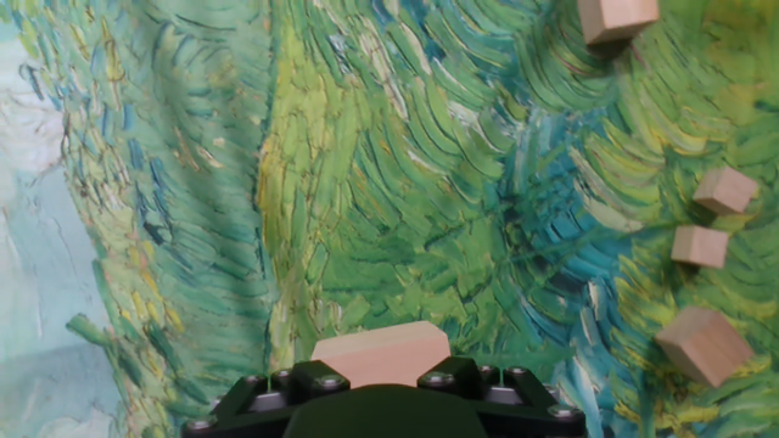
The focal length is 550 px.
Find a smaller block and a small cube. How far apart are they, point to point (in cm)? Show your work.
Smaller block: pixel (726, 189), depth ≈ 30.7 cm
Small cube: pixel (615, 18), depth ≈ 29.5 cm
Difference across the image ≈ 11.2 cm
Depth difference = 30.7 - 29.5 = 1.2 cm
Total distance = √(difference across the image² + depth difference²) = √(11.2² + 1.2²) = 11.3 cm
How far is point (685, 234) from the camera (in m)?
0.31
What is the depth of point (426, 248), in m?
0.32
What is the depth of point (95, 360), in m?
0.31
